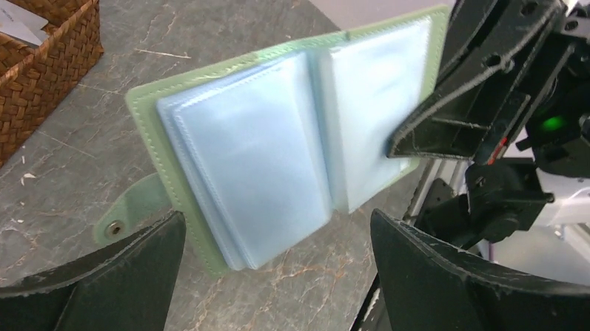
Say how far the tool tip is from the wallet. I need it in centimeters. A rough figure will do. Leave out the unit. 4
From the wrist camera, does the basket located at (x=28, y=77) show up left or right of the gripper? left
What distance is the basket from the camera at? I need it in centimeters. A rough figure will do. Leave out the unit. 25
